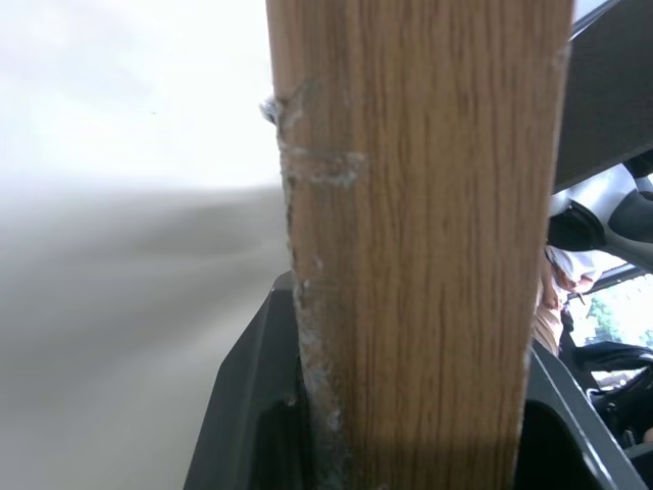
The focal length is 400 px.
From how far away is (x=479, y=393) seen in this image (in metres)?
0.057

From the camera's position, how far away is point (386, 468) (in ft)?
0.193

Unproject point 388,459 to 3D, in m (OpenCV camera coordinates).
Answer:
(0.009, 0.031, 0.058)

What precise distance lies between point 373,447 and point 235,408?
2.1cm

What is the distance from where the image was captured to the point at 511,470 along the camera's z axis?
6.0 cm

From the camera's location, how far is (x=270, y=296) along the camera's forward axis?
3.05 inches

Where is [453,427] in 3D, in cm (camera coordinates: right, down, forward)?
(1.8, 2.6, 5.7)

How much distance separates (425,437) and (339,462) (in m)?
0.013

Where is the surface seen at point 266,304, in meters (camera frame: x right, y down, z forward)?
(-0.011, 0.011, 0.077)

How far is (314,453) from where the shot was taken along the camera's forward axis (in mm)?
62

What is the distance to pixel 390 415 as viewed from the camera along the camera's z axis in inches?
2.23

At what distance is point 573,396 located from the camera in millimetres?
64

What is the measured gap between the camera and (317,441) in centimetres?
6.1

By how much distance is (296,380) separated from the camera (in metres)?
0.062
